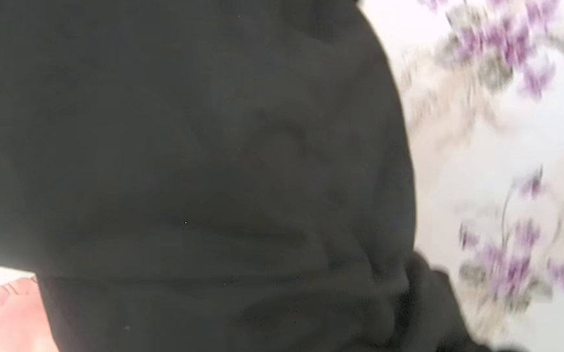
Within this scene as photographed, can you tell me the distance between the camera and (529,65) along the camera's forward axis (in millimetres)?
398

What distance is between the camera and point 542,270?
0.45 meters

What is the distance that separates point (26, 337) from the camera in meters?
0.31

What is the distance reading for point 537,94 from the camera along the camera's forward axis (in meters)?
0.40

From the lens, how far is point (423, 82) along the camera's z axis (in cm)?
42.6

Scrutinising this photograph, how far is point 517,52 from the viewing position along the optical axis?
0.40 metres

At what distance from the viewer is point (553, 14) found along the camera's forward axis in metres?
0.38

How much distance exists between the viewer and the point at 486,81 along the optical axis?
41.1cm

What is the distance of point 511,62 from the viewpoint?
0.40 meters
